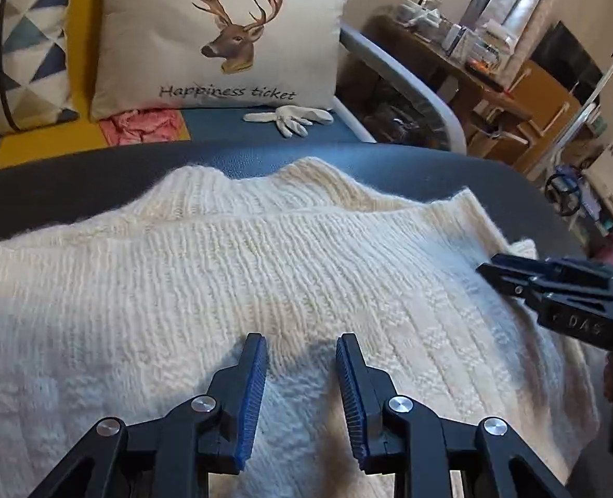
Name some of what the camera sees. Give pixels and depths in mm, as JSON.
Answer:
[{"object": "cream knit sweater", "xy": [199, 290], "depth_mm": 122}]

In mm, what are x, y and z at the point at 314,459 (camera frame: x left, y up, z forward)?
(-3, -73, 93)

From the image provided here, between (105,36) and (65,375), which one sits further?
(105,36)

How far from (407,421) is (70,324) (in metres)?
0.12

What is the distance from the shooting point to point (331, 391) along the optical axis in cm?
11.1

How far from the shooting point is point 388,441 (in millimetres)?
67

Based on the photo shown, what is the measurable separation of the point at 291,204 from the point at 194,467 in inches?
5.90

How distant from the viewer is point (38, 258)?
104 millimetres

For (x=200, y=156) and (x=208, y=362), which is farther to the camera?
(x=200, y=156)

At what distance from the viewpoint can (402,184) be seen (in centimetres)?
27.7

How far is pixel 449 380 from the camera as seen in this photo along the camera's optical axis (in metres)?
0.13

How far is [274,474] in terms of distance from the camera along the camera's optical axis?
3.37 inches

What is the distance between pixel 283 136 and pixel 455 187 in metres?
0.37

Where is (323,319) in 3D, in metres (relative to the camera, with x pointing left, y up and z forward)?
(-0.007, -0.030, 0.131)

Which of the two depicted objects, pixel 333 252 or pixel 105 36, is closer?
pixel 333 252

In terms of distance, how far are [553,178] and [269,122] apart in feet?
4.25

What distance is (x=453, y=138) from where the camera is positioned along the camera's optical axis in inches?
19.72

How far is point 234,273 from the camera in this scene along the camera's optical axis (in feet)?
0.44
